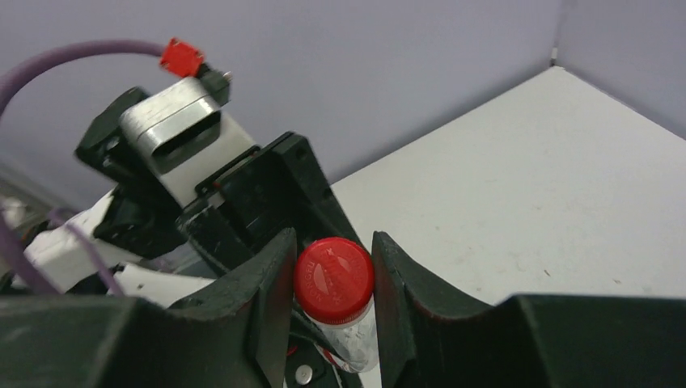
The point at <184, 116> or the point at <86, 61>: which one is farther away from the camera? Reply in plain English. Answer: Looks like the point at <86, 61>.
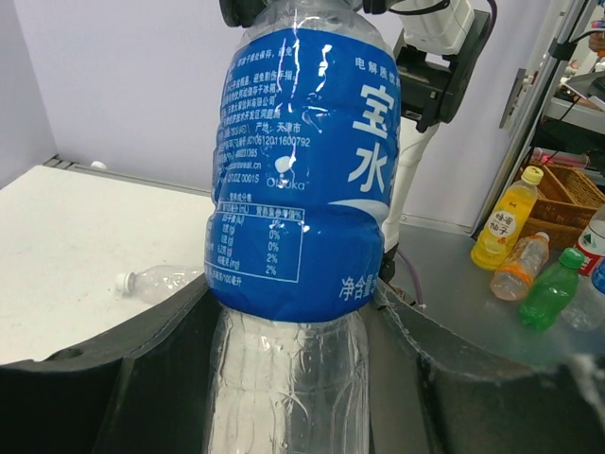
The point at <270, 140> or the point at <512, 290>: which one is farther away from the camera? Reply in plain English. Answer: Looks like the point at <512, 290>.
